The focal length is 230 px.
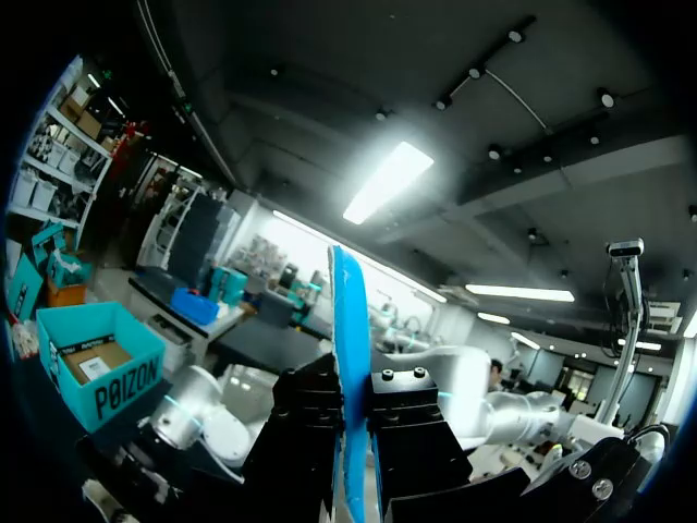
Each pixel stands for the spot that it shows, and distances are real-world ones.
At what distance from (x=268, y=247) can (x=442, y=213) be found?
3.751 m

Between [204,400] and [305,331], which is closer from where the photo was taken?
[204,400]

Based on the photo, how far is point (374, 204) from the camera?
305.0 centimetres

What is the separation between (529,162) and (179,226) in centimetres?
524.8

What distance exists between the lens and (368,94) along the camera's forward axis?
6.418 feet

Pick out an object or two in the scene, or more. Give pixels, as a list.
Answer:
- insole (349, 361)

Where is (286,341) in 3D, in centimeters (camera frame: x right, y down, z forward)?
(-60.2, 66.0, 192.6)

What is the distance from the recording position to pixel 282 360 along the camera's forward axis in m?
1.440

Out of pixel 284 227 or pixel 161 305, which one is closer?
pixel 161 305

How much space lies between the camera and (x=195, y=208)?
5.170ft

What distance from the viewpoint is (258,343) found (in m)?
1.504

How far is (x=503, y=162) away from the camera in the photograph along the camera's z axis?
1.873m

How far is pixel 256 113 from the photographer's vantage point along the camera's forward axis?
9.411 ft

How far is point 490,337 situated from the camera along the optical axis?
518.7cm

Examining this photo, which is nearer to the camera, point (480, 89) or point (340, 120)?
point (480, 89)

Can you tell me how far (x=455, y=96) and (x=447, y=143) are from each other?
2.112 feet

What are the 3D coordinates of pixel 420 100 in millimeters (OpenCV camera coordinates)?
(651, -1632, 1752)

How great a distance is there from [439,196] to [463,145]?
1.038 metres
